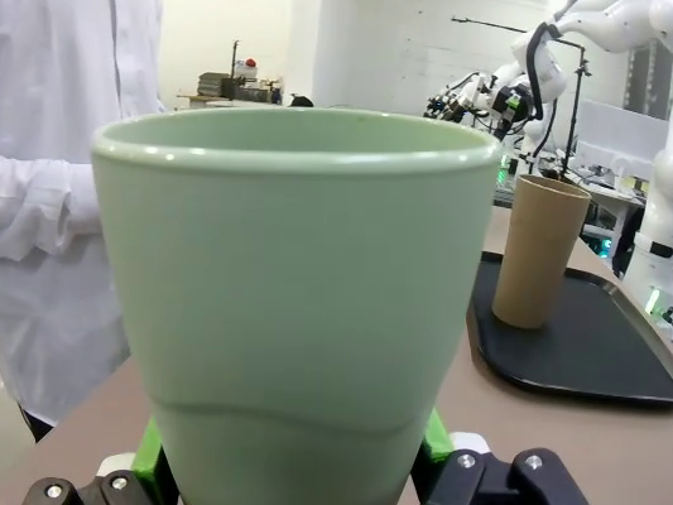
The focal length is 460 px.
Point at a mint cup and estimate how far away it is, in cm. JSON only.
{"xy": [298, 322], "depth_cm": 6.3}
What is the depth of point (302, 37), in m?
3.929
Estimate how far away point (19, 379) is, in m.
0.527
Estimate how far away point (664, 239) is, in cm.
72.8
